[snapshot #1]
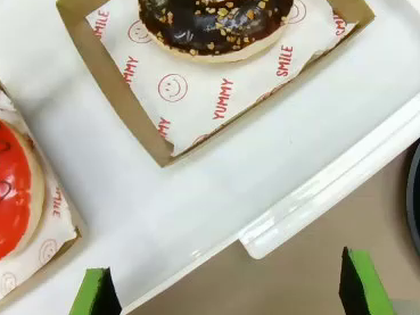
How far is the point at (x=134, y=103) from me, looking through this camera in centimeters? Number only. 24.3
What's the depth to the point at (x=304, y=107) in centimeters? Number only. 23.3
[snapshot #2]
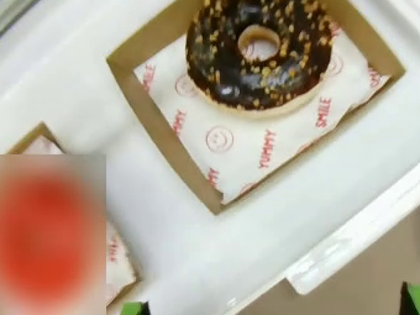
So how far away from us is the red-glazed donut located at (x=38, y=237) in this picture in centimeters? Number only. 27.8
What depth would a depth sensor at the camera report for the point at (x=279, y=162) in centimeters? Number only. 28.0
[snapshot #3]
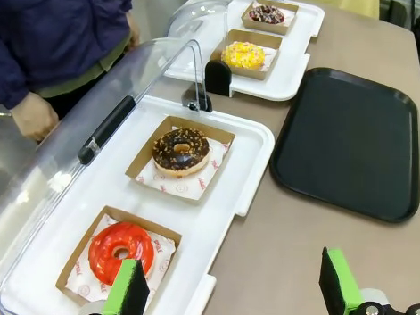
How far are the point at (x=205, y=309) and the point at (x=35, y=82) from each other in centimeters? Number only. 61.7
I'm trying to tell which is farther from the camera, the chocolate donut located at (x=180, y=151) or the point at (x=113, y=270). chocolate donut located at (x=180, y=151)
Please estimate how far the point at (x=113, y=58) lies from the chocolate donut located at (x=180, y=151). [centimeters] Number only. 41.7
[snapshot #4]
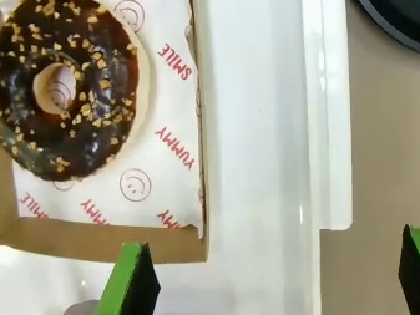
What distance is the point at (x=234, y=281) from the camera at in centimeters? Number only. 24.3
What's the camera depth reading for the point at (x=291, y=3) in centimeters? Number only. 19.6
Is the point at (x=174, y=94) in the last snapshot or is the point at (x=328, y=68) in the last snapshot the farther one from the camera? point at (x=174, y=94) in the last snapshot
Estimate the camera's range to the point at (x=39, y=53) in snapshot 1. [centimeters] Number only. 27.0
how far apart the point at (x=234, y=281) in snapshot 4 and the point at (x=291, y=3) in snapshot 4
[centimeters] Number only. 14.8
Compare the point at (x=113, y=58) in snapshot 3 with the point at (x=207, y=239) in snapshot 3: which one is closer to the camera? point at (x=207, y=239) in snapshot 3
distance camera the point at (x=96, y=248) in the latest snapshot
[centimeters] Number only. 23.3
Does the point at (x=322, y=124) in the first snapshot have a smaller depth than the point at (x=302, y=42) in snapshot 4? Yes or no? no
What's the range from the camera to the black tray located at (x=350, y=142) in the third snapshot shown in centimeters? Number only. 55.1
